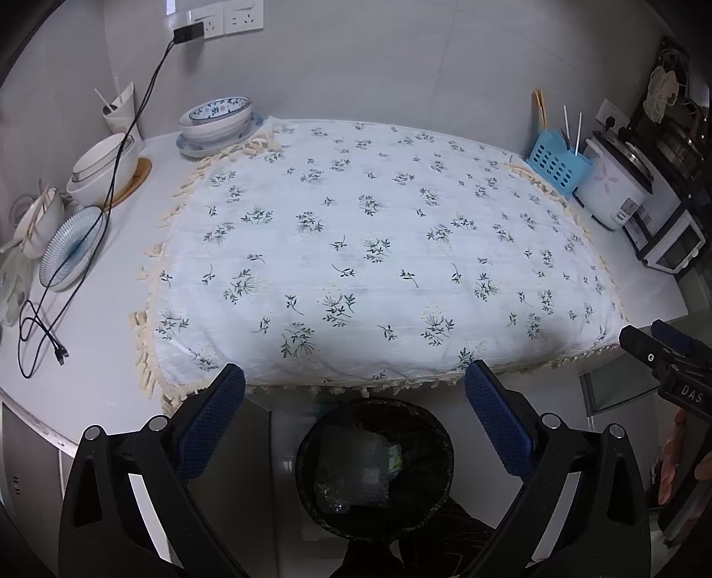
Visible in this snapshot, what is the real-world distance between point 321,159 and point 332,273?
10.09 inches

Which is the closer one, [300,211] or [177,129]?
[300,211]

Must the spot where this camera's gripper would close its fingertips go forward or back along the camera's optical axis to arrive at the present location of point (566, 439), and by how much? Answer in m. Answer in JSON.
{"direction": "back", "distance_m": 0.076}

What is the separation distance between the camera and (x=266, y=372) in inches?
10.87

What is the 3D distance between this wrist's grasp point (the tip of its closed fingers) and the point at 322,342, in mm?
160

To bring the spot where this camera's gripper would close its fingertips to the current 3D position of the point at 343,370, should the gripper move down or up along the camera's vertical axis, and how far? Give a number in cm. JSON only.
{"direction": "down", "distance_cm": 4.8}

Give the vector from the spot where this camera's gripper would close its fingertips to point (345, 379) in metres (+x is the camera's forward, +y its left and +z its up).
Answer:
(0.165, 0.009, -0.062)

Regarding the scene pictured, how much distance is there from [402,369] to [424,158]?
0.427 metres

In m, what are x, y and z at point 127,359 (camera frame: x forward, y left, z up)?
(0.239, 0.273, -0.081)

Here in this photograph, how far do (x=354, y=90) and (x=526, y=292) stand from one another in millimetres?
541

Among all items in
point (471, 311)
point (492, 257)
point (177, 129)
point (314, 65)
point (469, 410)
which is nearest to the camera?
point (471, 311)

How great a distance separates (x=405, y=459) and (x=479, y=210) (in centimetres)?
55.6

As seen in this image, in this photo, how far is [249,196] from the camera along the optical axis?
39.3 cm

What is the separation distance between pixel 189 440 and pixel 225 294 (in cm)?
26.5

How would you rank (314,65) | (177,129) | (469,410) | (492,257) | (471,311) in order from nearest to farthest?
(471,311), (492,257), (314,65), (177,129), (469,410)

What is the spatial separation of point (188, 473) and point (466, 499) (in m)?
1.245

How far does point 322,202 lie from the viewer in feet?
1.305

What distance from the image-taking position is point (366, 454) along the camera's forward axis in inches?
20.84

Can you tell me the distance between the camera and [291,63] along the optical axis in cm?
42.4

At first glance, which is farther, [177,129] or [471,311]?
[177,129]

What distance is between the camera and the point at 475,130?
1.877ft

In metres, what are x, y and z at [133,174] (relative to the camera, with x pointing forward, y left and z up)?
(0.387, 0.453, 0.244)

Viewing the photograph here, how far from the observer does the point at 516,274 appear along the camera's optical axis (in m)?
0.370

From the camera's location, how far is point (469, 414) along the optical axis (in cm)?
104.7

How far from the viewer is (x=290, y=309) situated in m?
0.302

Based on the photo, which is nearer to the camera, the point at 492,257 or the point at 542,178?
the point at 492,257

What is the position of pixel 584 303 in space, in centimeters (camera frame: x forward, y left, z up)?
(36.0, -41.4, -2.0)
